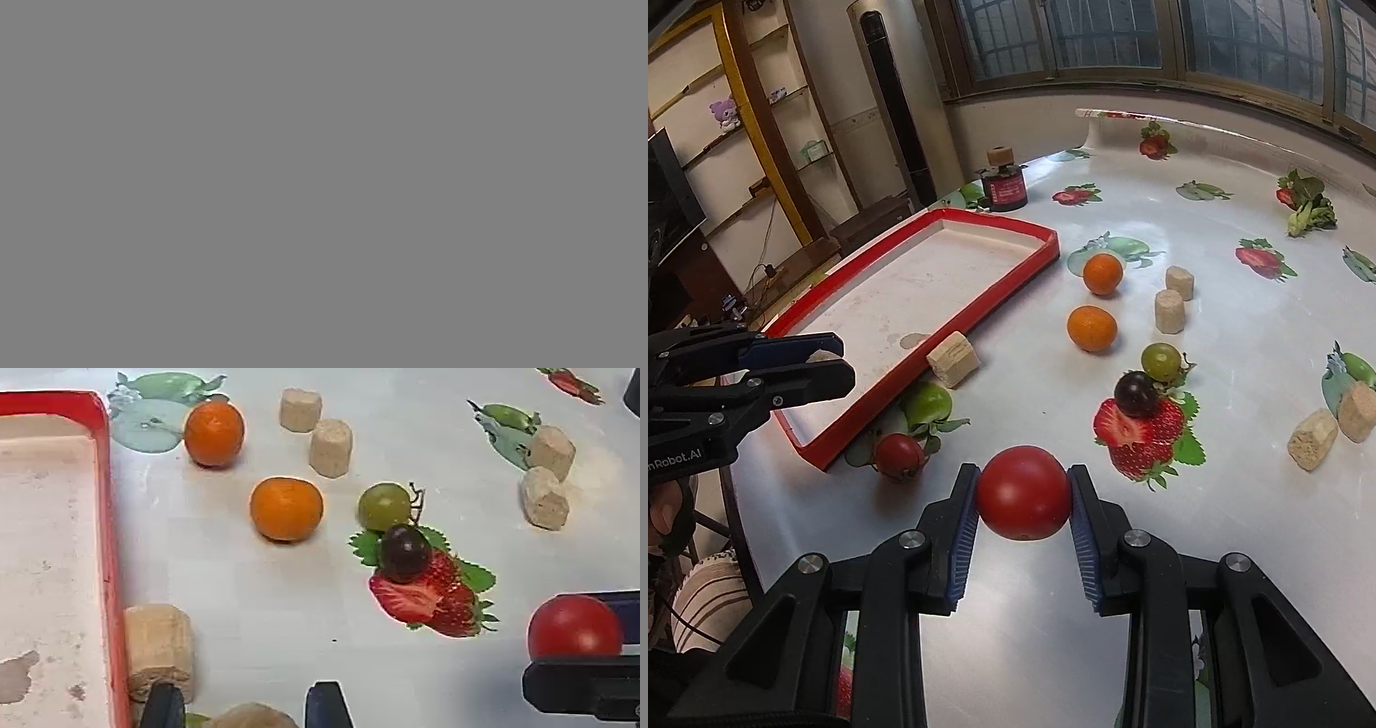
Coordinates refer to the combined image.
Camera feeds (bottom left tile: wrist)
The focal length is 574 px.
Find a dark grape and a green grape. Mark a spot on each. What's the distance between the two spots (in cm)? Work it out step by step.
Dark grape: pixel (403, 548), depth: about 26.9 cm
Green grape: pixel (385, 507), depth: about 28.9 cm
Offset in the image plane: about 2.2 cm
Depth offset = 28.9 - 26.9 = 2.0 cm
Straight-line distance = sqrt(offset in the image plane^2 + depth offset^2) = sqrt(2.2^2 + 2.0^2) = 3.0 cm
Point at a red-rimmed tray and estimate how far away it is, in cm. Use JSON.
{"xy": [108, 536], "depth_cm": 24.0}
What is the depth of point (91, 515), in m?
0.284
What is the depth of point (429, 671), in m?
0.246
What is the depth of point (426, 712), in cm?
23.1
